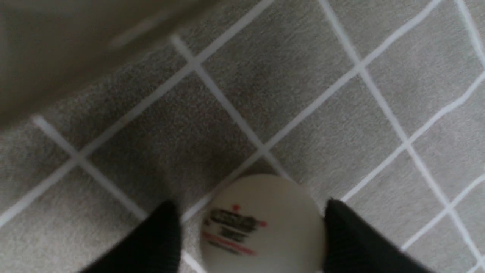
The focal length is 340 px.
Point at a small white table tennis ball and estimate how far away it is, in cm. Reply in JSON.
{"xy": [263, 233], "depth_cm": 9.1}
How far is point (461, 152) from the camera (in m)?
0.14
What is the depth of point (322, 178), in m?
0.12
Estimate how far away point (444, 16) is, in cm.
12.4
